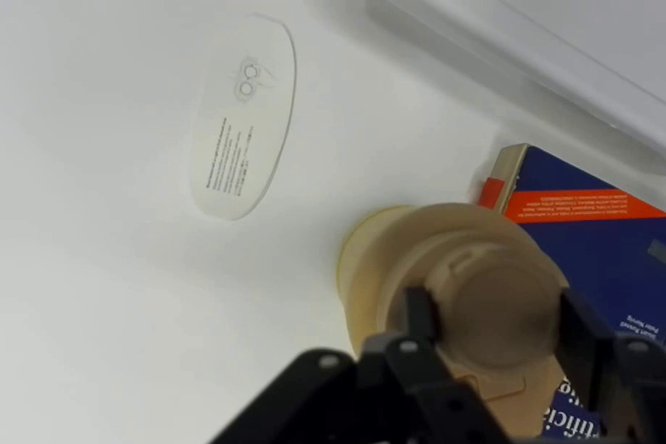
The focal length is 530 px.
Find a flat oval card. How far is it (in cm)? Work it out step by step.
Pixel: (243, 116)
Edge pixels: (197, 105), (288, 130)
Span in the image = √((288 - 197)² + (130 - 105)²) = 94 px
Physical span ≈ 6.7 cm
Depth = focal length × physical span / span in the image = 530 × 6.7 / 94 = 37.8 cm
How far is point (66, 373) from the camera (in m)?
0.39
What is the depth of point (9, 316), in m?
0.38
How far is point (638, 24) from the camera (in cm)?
32.8
